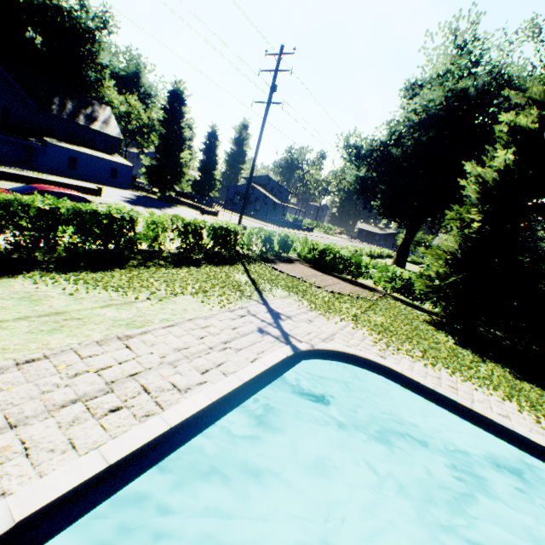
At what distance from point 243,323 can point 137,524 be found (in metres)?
4.56

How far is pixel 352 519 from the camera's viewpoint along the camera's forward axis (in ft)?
20.5

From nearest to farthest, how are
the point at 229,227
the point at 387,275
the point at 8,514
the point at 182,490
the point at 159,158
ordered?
the point at 8,514 < the point at 182,490 < the point at 229,227 < the point at 387,275 < the point at 159,158

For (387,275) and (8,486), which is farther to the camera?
(387,275)

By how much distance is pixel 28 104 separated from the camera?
1284 inches

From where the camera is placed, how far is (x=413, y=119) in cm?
2442

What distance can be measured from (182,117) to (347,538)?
4421 cm

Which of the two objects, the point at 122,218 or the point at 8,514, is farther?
the point at 122,218

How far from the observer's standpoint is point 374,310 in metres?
12.9

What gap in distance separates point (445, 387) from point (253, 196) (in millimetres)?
55003

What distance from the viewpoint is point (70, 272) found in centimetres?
780

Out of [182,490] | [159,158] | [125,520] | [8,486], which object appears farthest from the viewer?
[159,158]

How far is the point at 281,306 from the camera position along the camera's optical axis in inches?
397

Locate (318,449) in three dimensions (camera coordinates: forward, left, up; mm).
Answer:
(8031, -1368, -5208)

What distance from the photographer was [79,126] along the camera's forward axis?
122 ft

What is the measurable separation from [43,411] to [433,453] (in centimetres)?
865

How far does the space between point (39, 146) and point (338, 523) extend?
1667 inches

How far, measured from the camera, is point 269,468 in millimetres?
7051

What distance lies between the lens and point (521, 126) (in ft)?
37.4

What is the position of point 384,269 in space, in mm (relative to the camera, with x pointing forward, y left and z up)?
(17438, -7166, 191)

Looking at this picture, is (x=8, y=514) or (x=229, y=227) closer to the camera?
(x=8, y=514)

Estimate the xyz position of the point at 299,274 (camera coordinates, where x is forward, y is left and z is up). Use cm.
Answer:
(1617, -159, -13)

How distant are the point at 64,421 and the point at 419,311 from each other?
16302 millimetres
